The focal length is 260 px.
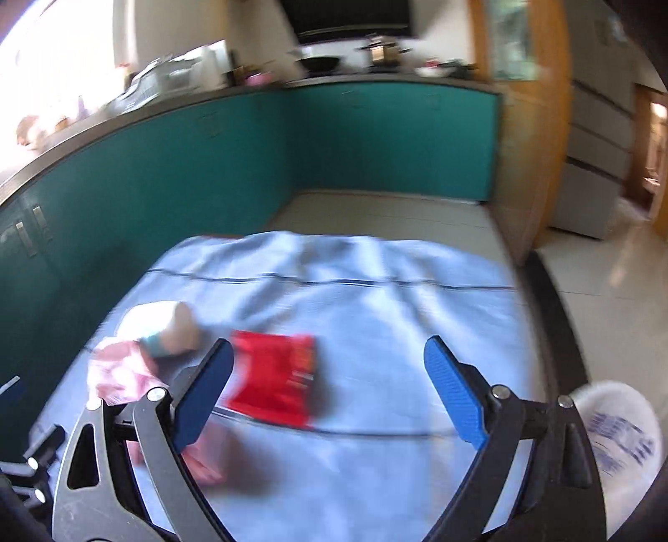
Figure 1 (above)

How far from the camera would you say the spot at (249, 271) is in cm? 31.3 cm
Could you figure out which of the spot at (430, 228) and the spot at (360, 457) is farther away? the spot at (430, 228)
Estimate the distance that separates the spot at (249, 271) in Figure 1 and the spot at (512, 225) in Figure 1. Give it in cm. 124.9 cm
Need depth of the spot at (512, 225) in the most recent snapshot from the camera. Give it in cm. 102.6 cm
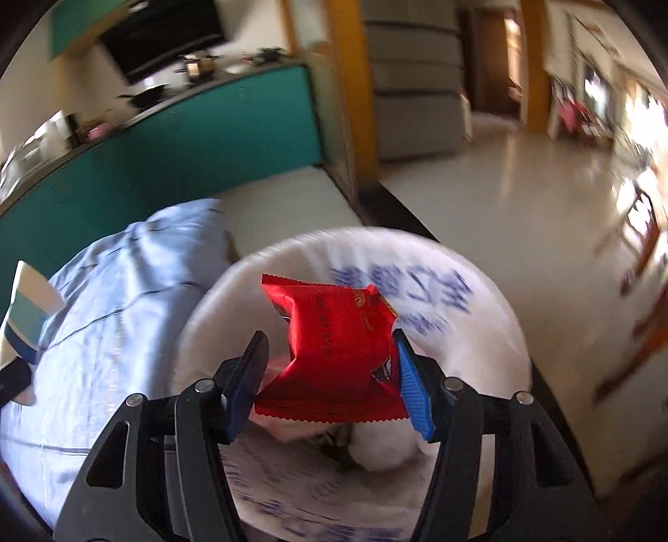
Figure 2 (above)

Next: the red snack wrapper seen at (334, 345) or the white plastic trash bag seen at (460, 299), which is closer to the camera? the red snack wrapper
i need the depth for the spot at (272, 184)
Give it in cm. 158.8 cm
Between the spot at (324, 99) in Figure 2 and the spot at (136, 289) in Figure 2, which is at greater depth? the spot at (324, 99) in Figure 2
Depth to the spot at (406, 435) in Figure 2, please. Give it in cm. 18.5 cm
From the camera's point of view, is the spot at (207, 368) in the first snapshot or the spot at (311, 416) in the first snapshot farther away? the spot at (311, 416) in the first snapshot
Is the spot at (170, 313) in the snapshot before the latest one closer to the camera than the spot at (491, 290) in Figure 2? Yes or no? no
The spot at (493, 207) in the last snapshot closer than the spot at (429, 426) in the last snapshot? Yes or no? no
